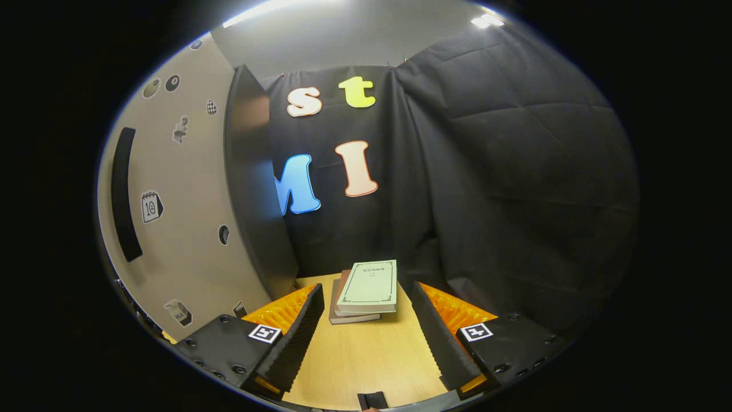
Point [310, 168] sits 80.6 cm from the camera.
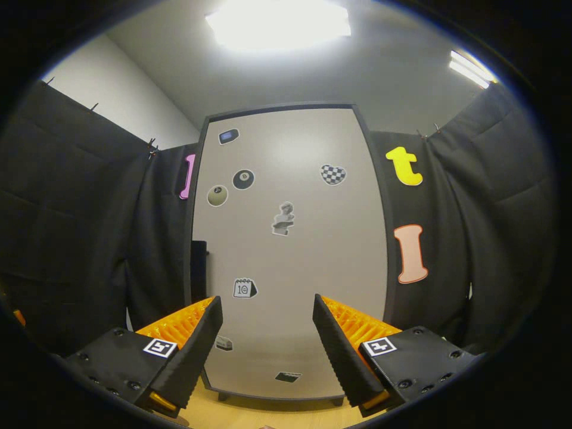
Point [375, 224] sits 30.3 cm from the camera.
